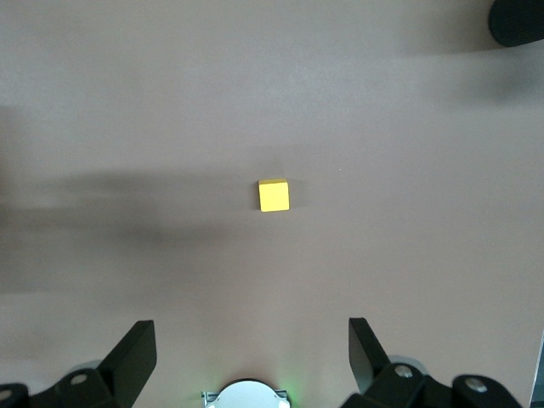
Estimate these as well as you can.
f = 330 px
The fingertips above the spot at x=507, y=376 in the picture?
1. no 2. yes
2
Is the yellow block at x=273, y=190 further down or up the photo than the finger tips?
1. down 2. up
2
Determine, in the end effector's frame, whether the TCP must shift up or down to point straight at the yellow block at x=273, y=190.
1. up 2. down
1
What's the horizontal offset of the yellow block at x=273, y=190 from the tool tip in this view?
right by 0.5 in
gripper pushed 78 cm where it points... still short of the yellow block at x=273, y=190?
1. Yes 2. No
2
